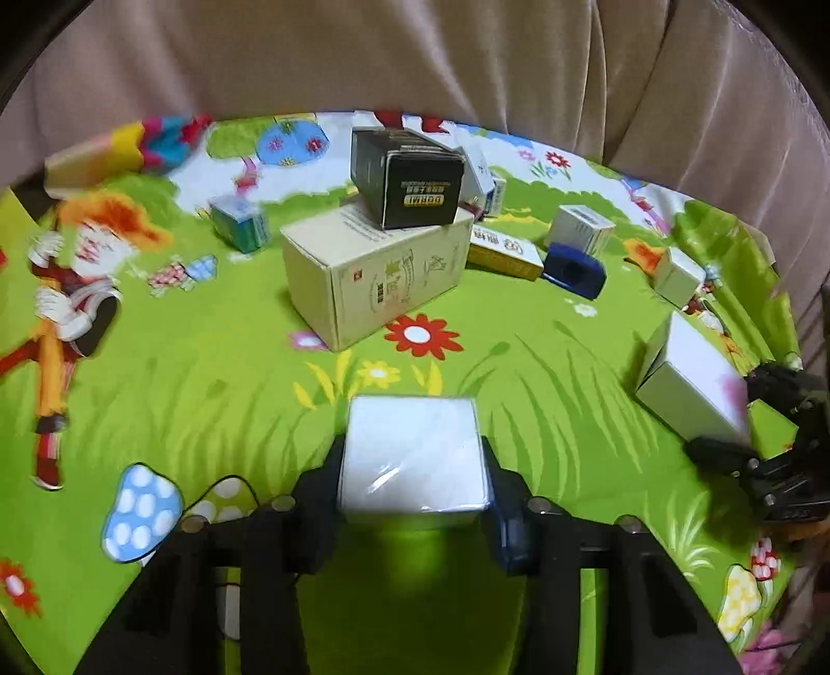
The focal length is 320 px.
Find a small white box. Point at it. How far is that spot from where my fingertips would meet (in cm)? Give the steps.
Where the fingertips would meet: at (408, 442), depth ≈ 13.1 cm
Small white box: at (415, 452), depth ≈ 9.5 cm
Forward = object depth − fingertip depth = 9.5 − 13.1 = -3.6 cm
Right of the fingertips ≈ 0.2 cm
Down from the fingertips ≈ -0.6 cm
Straight-line distance = √(forward² + right² + down²) = √((-3.6)² + 0.2² + (-0.6)²) = 3.7 cm
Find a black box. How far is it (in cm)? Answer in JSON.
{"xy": [410, 179], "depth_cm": 12.6}
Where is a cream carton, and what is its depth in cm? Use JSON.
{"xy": [374, 275], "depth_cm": 14.1}
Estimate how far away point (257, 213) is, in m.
0.197
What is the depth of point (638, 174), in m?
0.396
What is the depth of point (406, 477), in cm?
9.0
